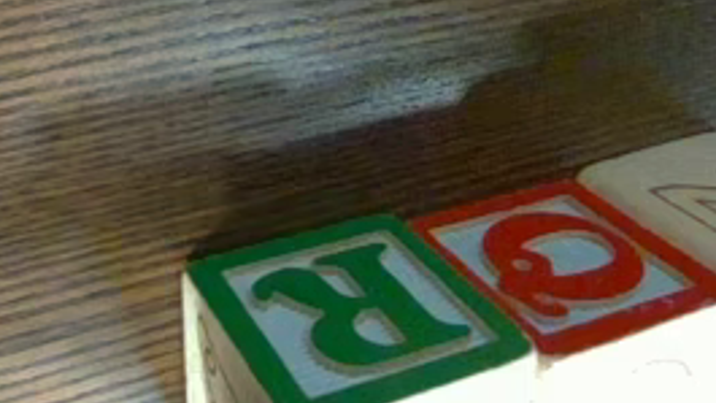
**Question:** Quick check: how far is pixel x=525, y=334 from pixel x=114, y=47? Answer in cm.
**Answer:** Roughly 5.4 cm in a straight line.

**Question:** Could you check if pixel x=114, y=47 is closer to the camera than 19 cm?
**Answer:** Yes

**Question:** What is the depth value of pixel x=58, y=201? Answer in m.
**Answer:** The camera is 0.093 m from pixel x=58, y=201.

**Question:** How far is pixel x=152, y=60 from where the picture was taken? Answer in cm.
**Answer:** Around 9.1 cm.

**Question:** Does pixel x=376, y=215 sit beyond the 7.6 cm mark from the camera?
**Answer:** Yes

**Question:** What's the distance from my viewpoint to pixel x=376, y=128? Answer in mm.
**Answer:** 111 mm, roughly.

